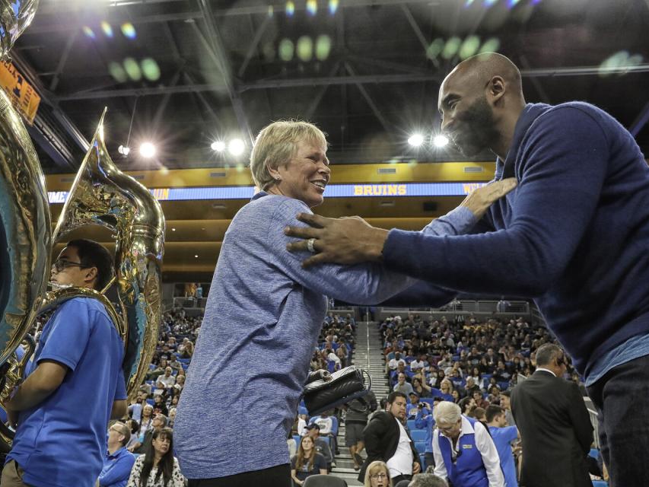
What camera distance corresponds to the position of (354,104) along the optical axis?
41.6 feet

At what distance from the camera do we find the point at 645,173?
1006mm

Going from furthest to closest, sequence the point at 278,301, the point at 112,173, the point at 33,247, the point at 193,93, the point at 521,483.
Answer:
1. the point at 193,93
2. the point at 521,483
3. the point at 112,173
4. the point at 278,301
5. the point at 33,247

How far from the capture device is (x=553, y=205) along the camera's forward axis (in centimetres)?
90

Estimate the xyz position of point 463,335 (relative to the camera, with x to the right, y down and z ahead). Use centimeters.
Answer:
(474, 313, 1686)

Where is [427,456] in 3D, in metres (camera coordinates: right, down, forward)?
(1.28, 2.65, 6.15)

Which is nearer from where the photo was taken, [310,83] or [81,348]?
[81,348]

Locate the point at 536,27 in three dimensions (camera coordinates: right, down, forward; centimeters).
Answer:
(426, -435, 1001)

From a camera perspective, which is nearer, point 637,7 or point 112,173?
point 112,173

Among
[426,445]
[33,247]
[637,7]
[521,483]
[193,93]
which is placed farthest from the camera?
[193,93]

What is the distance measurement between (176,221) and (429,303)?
17185 millimetres

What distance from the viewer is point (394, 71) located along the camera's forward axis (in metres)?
11.1

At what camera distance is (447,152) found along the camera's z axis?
46.3 ft

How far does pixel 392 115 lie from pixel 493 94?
1209cm

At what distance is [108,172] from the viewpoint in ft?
5.41

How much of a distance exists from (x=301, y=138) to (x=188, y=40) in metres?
10.4

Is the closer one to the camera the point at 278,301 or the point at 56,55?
the point at 278,301

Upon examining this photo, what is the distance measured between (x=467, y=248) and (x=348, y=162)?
13.4 m

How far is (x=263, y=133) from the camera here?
1374 millimetres

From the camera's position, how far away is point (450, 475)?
4205mm

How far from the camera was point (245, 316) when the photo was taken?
106 centimetres

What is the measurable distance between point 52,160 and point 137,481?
13.1m

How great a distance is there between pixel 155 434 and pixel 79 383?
10.9ft
